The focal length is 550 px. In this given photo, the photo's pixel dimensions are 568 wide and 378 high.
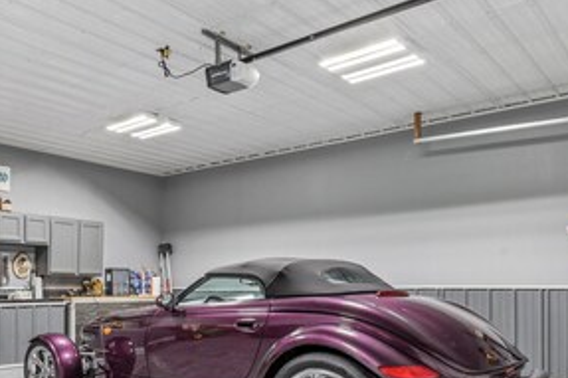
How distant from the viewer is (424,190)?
7577 mm

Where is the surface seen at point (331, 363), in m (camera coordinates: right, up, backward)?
(0.26, -0.99, -3.12)

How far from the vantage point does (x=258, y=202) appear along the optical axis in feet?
29.2

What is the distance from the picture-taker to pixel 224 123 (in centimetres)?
714

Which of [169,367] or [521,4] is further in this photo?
[521,4]

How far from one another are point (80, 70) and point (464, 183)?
4.67 meters

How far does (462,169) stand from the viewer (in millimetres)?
7395

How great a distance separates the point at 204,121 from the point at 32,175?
2.81 metres

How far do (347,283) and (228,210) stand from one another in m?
5.48

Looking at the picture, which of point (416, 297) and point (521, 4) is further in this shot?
point (521, 4)

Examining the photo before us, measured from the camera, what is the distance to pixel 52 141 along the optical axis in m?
7.39

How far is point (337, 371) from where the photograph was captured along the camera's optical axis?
10.1 ft

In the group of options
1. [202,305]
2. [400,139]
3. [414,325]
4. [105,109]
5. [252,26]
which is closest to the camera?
[414,325]

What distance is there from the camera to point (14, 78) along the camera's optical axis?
5.22m

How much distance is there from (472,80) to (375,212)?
215cm

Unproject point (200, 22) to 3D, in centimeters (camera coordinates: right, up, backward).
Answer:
(-69, 127, -452)

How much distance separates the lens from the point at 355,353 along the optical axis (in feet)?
9.98

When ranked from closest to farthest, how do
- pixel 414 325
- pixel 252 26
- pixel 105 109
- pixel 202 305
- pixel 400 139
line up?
pixel 414 325
pixel 202 305
pixel 252 26
pixel 105 109
pixel 400 139

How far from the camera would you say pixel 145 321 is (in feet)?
13.8

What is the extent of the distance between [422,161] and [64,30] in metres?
4.81

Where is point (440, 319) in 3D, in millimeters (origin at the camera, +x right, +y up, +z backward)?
(848, -758, -3314)

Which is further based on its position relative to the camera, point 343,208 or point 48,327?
point 343,208

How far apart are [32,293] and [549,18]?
6548mm
